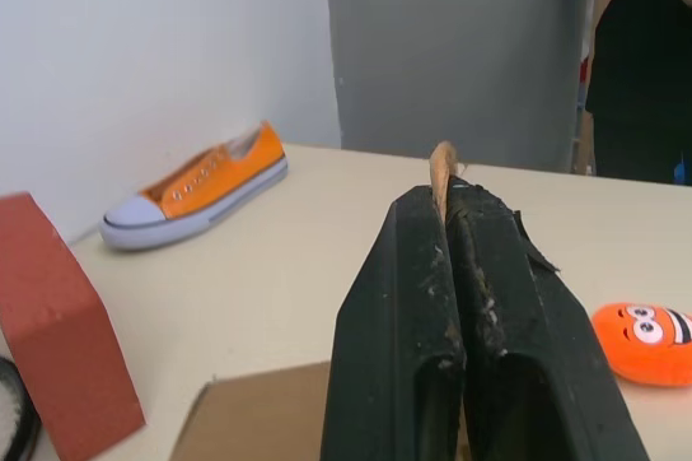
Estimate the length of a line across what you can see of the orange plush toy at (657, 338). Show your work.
True size ≈ 5.1 cm
Opposite edges: (651, 383), (662, 307)
Apparent size = sqrt((662 - 651)^2 + (383 - 307)^2) = 77 px
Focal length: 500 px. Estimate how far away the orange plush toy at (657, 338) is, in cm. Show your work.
Depth = focal length * true size / apparent size = 500 * 5.1 / 77 = 33.1 cm
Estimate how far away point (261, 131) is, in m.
0.696
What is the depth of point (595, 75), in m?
0.998
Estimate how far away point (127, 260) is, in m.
0.537
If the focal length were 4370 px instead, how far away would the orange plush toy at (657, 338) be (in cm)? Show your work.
Depth = focal length * true size / apparent size = 4370 * 5.1 / 77 = 289.4 cm
